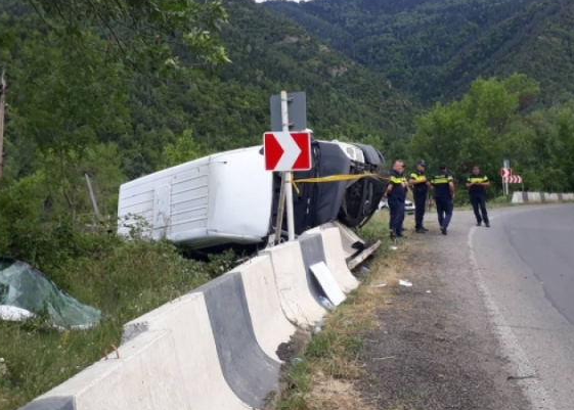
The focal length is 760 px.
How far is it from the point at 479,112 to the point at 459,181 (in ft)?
55.5

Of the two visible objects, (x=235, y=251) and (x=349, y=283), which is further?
(x=235, y=251)

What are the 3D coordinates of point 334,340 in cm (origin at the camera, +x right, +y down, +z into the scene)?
(42, 120, 674)

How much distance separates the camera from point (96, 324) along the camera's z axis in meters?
6.18

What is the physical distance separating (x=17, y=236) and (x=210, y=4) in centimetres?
297

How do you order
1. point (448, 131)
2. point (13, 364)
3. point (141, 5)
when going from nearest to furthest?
point (13, 364), point (141, 5), point (448, 131)

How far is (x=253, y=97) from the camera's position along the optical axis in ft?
135

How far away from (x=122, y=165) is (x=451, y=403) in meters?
32.7

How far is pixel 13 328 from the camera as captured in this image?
5.81m

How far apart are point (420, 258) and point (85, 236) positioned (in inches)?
260

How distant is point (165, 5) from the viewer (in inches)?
271

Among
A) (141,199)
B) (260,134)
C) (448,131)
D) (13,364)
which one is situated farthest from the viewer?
(448,131)

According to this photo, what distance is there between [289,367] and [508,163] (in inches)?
1795

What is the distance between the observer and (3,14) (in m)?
10.2

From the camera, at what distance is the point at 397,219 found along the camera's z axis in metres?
17.0

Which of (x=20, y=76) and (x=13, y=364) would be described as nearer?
(x=13, y=364)

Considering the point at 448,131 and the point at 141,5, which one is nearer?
the point at 141,5

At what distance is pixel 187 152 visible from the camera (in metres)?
33.8

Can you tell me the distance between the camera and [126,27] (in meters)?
7.43

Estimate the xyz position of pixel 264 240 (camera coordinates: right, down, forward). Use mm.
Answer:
(-356, 566, 12070)

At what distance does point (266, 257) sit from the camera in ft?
22.6

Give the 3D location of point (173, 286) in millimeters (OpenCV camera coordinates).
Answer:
(-1213, 873, 8176)

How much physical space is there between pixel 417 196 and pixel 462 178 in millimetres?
45603
